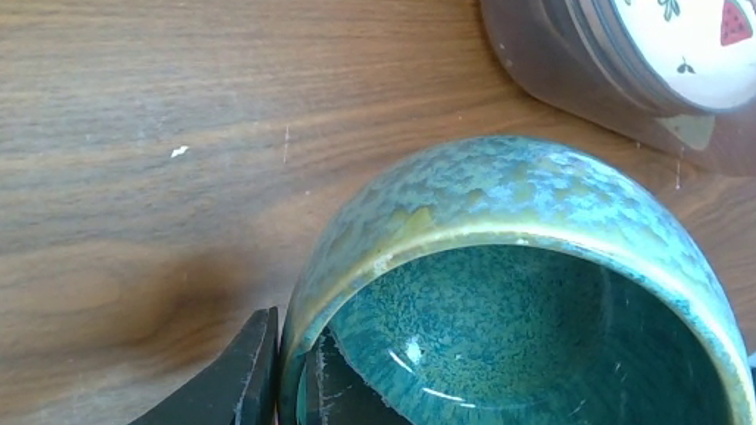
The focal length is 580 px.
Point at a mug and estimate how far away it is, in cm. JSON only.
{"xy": [514, 293], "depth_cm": 16.9}
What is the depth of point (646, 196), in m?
0.12
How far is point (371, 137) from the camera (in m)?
0.31
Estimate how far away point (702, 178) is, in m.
0.49
